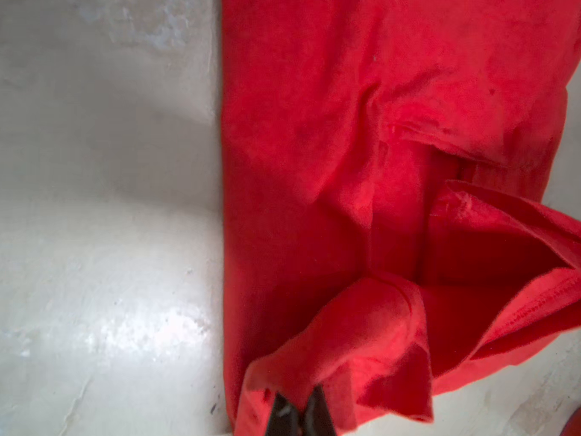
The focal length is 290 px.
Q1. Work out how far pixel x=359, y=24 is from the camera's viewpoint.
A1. 5.1 inches or so.

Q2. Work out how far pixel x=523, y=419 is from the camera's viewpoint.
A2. 14.2 inches or so.

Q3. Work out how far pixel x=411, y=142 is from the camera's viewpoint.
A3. 6.6 inches or so.

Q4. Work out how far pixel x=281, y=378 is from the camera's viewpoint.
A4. 3.4 inches or so.

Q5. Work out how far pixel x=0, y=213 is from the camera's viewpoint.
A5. 4.3 inches or so.

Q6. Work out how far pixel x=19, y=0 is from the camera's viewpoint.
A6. 3.9 inches or so.

